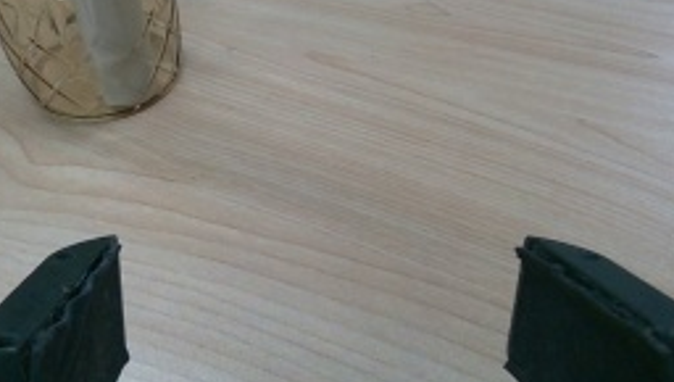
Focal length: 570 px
camera depth of the cup at (72, 19) = 199 mm
depth diff the counter at (369, 156) - the surface at (306, 256) = 33 mm
farthest of the surface at (154, 69) and the surface at (135, 338) = the surface at (154, 69)
depth reading for the surface at (404, 275) = 187 mm
deeper object, the surface at (225, 96) vs the surface at (604, 346) = the surface at (225, 96)
